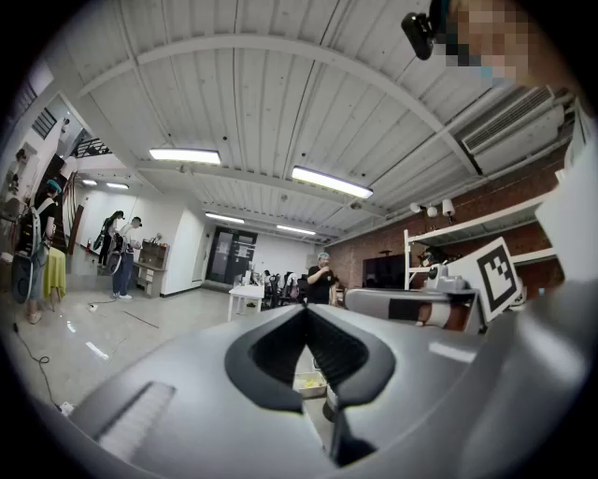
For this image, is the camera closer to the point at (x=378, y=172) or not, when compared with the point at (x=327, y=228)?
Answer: yes
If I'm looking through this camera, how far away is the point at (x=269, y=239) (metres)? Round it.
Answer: 5.0 meters
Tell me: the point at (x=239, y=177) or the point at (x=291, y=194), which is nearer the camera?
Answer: the point at (x=239, y=177)
